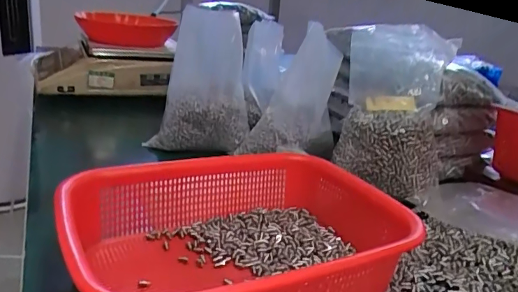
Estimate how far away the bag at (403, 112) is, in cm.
58.6
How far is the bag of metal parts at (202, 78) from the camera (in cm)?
67.6
